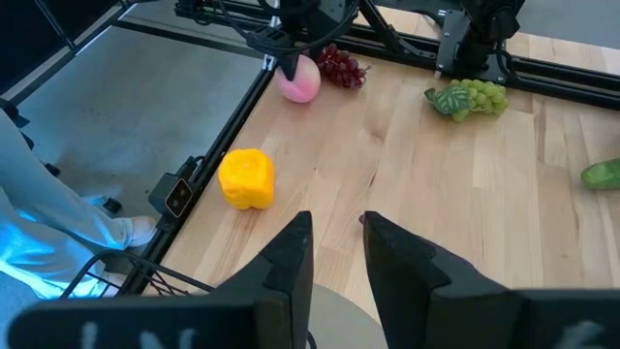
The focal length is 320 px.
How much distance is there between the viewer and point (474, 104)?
51.7cm

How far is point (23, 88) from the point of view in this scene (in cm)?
174.1

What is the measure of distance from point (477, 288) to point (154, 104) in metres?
1.929

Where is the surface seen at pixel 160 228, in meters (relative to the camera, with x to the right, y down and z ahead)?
(-0.203, 0.075, 0.427)

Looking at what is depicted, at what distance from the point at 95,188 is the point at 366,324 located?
1507 mm

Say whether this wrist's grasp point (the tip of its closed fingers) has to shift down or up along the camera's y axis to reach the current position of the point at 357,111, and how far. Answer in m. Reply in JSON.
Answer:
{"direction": "up", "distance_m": 0.130}

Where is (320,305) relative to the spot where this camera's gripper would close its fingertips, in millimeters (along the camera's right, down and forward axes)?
(5, 143, 269)

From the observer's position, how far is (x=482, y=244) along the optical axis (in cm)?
41.9

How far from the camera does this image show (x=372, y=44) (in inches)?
24.85

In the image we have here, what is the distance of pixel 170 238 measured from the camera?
424 mm

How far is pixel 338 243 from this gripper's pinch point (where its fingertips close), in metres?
0.323

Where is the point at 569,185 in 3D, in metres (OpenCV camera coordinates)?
(0.401, 0.018, 0.468)

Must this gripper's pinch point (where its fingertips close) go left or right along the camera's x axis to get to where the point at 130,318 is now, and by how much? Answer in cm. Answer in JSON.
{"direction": "left", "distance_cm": 2.9}

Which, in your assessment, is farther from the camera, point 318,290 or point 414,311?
point 318,290

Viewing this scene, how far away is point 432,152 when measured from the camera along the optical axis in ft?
1.652

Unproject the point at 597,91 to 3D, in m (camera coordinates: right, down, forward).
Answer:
(0.534, -0.151, 0.564)

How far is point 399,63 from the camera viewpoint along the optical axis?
0.620 m

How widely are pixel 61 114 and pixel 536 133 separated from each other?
2107 mm

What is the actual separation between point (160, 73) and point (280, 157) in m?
1.704

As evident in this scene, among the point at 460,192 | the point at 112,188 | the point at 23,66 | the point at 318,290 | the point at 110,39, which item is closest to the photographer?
the point at 318,290

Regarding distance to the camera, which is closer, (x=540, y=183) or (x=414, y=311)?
(x=414, y=311)

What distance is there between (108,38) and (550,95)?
2441 mm

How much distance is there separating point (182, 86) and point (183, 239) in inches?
62.95

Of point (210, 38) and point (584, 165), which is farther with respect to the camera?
point (210, 38)

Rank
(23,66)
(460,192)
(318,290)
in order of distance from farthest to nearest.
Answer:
1. (23,66)
2. (460,192)
3. (318,290)

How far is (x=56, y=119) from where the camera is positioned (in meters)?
1.662

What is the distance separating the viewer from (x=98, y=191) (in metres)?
1.423
